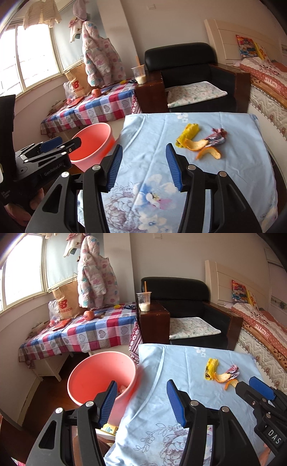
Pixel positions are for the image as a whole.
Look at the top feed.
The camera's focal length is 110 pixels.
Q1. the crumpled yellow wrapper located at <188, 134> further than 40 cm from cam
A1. no

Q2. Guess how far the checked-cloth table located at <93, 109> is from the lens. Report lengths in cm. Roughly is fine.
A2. 80 cm

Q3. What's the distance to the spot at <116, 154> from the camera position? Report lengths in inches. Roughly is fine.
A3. 4 in

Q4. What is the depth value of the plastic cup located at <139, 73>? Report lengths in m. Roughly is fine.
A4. 0.69 m

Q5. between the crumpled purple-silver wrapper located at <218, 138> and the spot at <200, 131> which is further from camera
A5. the spot at <200, 131>

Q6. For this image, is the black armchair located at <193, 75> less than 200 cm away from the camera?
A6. yes

